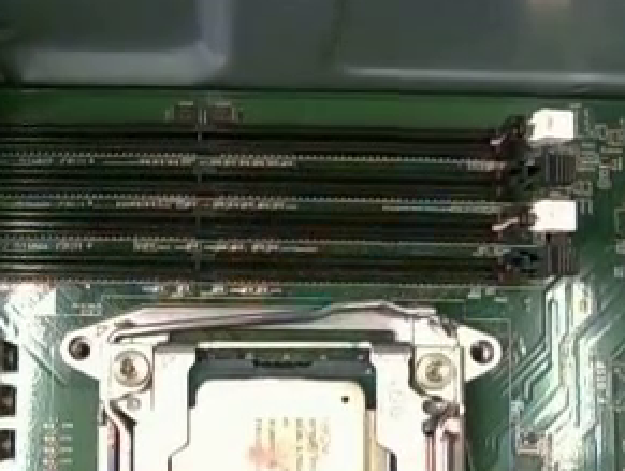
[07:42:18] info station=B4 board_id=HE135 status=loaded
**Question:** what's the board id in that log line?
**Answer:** it's HE135

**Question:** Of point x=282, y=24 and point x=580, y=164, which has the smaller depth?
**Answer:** That's point x=282, y=24.

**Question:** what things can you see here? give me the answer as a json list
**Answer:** ["green circuit board", "memory slots", "white slot latches", "black slot latches", "processor", "metal socket frame", "screws"]

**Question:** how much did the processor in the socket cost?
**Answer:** i can't tell the price of the processor from a photo.

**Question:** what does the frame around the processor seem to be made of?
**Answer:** shiny silver metal

